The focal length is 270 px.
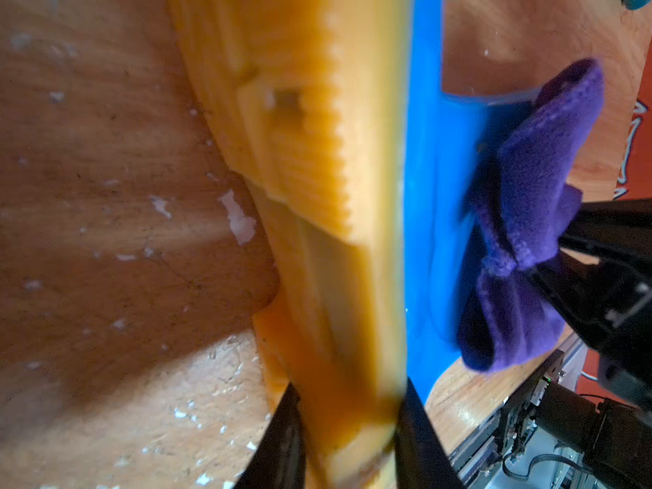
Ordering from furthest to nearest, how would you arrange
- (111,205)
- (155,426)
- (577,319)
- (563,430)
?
1. (563,430)
2. (577,319)
3. (155,426)
4. (111,205)

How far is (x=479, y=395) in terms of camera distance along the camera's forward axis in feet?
0.889

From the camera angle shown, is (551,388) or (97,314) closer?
(97,314)

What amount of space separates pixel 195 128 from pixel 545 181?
142 mm

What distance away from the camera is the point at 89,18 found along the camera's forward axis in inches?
2.99

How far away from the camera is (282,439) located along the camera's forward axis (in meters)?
0.072

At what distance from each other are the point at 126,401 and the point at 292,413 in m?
0.062

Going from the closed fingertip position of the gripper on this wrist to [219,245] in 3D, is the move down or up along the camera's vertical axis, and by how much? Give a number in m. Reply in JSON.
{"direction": "up", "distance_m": 0.047}

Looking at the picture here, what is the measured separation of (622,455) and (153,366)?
46.2 centimetres

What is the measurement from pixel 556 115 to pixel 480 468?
1.220 feet

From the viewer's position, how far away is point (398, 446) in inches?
3.12

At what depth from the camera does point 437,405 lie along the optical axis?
22.5 cm

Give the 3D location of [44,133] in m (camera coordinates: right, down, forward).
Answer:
(-0.072, -0.027, 0.077)

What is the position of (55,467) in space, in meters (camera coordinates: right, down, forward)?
(-0.083, 0.065, 0.095)

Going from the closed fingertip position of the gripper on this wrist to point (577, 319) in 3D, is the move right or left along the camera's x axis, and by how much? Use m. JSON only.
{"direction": "right", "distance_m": 0.127}

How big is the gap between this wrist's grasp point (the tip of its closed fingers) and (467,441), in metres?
0.277

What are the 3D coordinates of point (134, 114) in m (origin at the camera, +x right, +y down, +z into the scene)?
(-0.056, -0.036, 0.085)

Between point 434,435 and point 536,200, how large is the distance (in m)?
0.106

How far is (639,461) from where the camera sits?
0.270 m

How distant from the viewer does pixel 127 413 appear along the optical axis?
102 millimetres

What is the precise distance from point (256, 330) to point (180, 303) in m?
0.030

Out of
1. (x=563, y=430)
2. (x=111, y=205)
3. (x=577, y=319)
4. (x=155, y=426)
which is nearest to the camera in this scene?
(x=111, y=205)

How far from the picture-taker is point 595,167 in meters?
0.341

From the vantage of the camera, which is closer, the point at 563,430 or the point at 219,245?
the point at 219,245

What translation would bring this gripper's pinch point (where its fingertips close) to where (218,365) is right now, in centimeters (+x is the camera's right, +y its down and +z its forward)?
(-5.1, -0.2, 1.9)

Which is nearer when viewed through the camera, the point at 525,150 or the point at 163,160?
the point at 163,160

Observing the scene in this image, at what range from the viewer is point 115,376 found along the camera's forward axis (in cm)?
9.8
